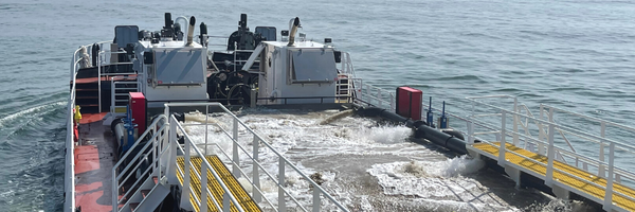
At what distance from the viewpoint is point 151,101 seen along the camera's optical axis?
1472cm

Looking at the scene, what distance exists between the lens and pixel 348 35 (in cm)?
5109

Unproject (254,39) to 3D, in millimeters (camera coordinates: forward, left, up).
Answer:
(21000, 2048, 2151)

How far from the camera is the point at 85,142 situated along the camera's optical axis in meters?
13.1

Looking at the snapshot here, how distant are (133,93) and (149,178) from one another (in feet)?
15.4

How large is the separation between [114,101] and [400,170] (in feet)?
23.9

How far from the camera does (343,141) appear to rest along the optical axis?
41.6 ft

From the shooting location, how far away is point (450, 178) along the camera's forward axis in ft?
33.4

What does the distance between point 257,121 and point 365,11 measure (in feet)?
196

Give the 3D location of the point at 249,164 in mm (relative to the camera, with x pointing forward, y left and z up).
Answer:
(10805, 1142, -983)

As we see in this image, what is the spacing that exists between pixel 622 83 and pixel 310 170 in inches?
1054

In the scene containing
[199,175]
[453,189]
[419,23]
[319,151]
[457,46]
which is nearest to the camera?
[199,175]

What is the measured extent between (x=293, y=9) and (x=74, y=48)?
34.2 m

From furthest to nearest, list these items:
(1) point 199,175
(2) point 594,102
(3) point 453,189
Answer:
(2) point 594,102 → (3) point 453,189 → (1) point 199,175

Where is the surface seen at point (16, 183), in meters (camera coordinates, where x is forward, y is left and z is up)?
(14.81, 6.91, -1.78)

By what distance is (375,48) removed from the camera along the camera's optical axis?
148ft

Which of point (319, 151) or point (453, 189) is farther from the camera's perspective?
point (319, 151)

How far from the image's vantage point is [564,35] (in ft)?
172

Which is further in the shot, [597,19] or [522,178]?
[597,19]

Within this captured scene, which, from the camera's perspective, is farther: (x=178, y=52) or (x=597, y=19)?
(x=597, y=19)

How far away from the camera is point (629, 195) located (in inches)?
324

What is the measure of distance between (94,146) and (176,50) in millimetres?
3290

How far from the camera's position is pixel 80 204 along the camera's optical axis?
9.68m
